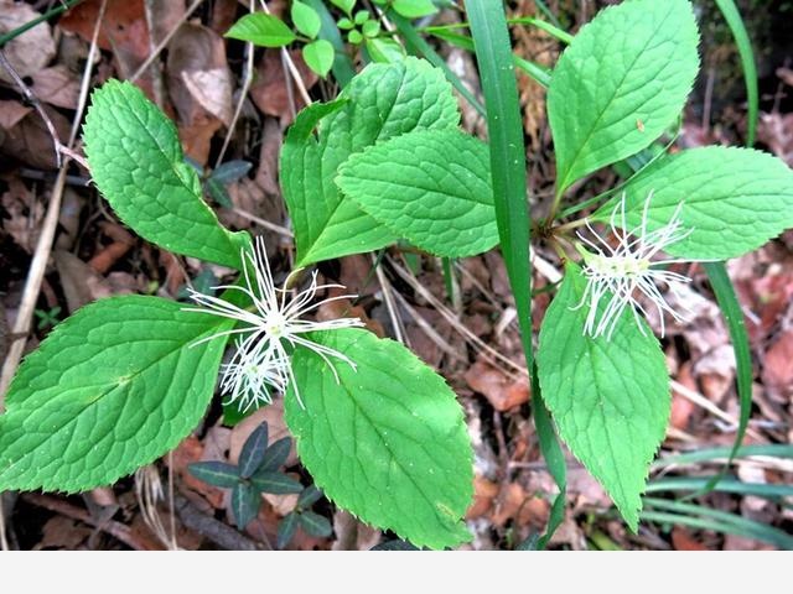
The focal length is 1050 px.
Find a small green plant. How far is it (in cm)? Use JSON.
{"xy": [250, 474], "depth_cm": 37.9}
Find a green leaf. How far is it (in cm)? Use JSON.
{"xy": [604, 395], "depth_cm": 32.2}
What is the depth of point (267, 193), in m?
0.428
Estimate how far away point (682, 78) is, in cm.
32.6
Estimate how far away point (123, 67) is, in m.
0.411
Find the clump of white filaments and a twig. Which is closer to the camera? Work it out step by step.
Clump of white filaments: pixel (269, 331), depth ≈ 32.3 cm
Twig: pixel (92, 521), depth ≈ 39.3 cm
Depths: 32.3 < 39.3
Answer: clump of white filaments
